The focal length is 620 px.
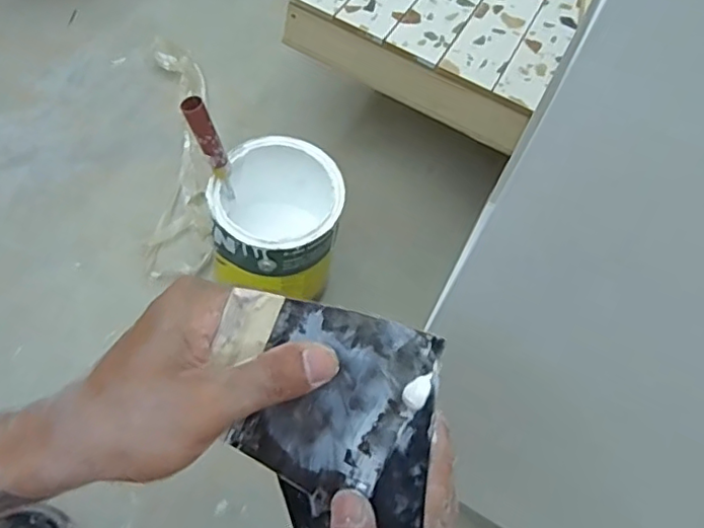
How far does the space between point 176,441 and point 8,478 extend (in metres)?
0.072

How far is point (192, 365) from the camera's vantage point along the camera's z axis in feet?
0.943

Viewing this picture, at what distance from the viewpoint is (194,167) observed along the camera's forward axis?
0.979 m

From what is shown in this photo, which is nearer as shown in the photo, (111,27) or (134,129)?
(134,129)

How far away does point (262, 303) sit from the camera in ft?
0.964

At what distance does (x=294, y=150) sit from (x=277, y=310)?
0.504 metres

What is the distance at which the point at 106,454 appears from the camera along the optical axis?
0.878 feet

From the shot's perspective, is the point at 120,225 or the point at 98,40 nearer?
the point at 120,225

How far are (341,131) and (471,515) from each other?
64.8 centimetres

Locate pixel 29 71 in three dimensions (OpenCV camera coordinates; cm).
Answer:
(-60.8, -36.0, 108.0)

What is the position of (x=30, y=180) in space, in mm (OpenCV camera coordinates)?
(-520, -134, 952)

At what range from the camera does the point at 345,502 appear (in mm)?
324

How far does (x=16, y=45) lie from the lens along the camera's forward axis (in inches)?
43.56

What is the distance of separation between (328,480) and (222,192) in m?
0.502

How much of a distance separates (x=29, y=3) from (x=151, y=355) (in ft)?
4.006

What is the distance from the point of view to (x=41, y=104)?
1054 millimetres

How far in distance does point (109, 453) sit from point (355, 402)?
0.370 feet

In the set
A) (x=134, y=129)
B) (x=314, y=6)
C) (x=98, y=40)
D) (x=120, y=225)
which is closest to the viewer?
(x=314, y=6)

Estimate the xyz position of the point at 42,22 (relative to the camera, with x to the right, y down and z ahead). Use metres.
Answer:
(-0.632, -0.488, 1.153)

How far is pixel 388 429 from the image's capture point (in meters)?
0.312

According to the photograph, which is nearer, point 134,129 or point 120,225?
point 120,225

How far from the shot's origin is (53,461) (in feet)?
0.884

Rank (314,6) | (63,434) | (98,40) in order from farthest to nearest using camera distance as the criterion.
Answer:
(98,40) > (314,6) > (63,434)
